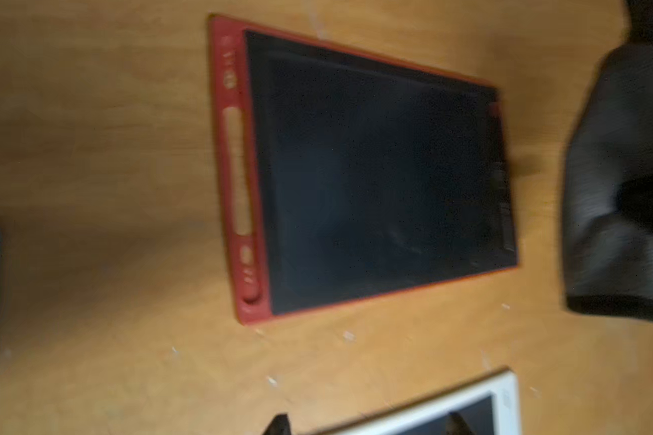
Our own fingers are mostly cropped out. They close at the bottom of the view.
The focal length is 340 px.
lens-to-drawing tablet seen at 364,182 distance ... 21 centimeters
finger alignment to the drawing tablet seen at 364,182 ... Right: 0 centimeters, up: 2 centimeters
